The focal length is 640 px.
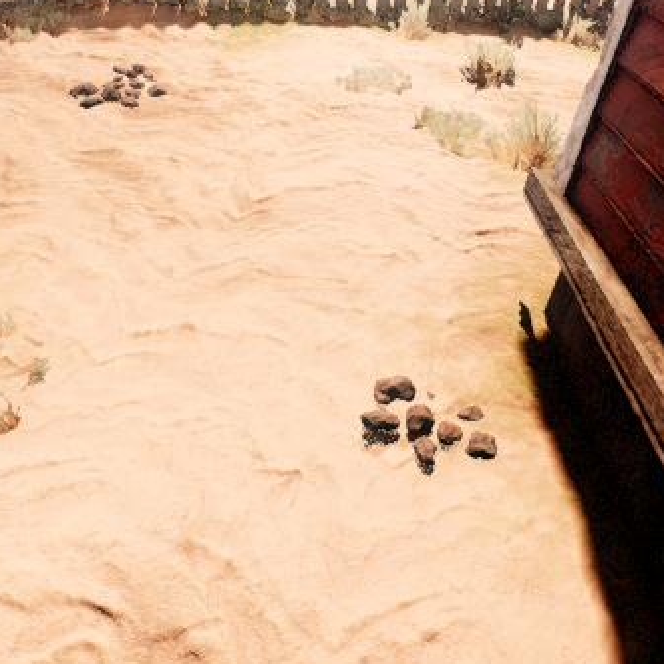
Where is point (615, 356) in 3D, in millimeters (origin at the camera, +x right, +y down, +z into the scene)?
(930, 64, 2129)

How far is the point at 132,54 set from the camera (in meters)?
5.80

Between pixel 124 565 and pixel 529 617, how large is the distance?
4.46 feet

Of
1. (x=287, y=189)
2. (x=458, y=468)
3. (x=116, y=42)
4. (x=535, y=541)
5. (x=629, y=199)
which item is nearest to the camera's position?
(x=629, y=199)

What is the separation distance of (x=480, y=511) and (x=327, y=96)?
383 cm

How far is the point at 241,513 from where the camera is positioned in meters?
2.50

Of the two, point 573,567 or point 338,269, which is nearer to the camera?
point 573,567

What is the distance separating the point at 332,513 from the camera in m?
2.56

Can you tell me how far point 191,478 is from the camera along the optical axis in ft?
8.59

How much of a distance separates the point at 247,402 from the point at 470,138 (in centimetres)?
275

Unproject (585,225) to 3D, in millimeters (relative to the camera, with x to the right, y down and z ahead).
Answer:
(1033, -448, 2555)

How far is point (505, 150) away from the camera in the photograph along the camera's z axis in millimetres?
4738

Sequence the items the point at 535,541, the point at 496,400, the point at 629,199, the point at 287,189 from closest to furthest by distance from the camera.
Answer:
the point at 629,199 → the point at 535,541 → the point at 496,400 → the point at 287,189

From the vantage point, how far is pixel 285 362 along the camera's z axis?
3.10 m

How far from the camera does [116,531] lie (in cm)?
241

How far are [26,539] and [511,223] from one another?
9.76ft

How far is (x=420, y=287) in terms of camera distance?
3371 millimetres

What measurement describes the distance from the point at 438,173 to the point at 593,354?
1975mm

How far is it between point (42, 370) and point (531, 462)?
2091mm

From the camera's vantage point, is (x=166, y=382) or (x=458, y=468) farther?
(x=166, y=382)

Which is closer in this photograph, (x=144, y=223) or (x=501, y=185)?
(x=144, y=223)

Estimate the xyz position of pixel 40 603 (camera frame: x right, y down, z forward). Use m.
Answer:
(-0.93, 0.84, 2.21)

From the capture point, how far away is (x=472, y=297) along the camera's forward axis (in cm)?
329
